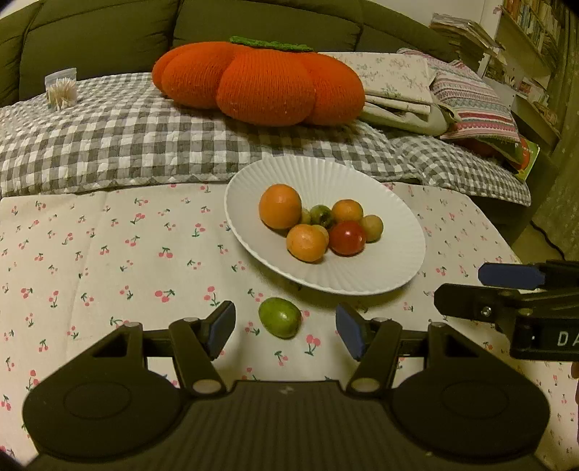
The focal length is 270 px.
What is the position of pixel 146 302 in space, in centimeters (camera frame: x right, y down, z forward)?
(-11.3, 4.8, 19.5)

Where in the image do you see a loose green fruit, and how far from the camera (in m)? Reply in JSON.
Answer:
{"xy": [279, 317], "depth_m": 0.186}

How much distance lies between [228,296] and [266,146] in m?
0.215

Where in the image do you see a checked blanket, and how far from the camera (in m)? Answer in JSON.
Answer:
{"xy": [109, 145], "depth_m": 0.269}

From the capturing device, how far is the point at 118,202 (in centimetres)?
26.9

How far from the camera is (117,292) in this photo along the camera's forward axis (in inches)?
7.64

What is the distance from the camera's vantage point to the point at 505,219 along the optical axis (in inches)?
24.31

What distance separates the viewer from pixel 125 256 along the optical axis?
0.222 metres

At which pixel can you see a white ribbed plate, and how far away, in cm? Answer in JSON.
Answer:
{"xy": [380, 268], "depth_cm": 23.8}

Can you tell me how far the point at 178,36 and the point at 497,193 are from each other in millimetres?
972

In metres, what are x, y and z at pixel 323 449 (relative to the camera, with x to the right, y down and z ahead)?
(0.007, 0.038, 0.039)

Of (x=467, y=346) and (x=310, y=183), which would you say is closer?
(x=467, y=346)

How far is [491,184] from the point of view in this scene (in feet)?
1.647

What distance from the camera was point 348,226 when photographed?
25.5 centimetres

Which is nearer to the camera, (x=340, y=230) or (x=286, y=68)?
(x=340, y=230)

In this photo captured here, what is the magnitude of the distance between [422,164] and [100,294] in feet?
1.810

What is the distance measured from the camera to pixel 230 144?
32.2cm

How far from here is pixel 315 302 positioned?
0.227m

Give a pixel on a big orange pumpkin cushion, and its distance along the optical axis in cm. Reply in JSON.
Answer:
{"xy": [259, 82], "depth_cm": 28.1}

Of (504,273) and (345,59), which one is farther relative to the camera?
(345,59)

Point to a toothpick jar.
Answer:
(60, 88)

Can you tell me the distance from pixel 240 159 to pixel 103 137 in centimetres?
18.8
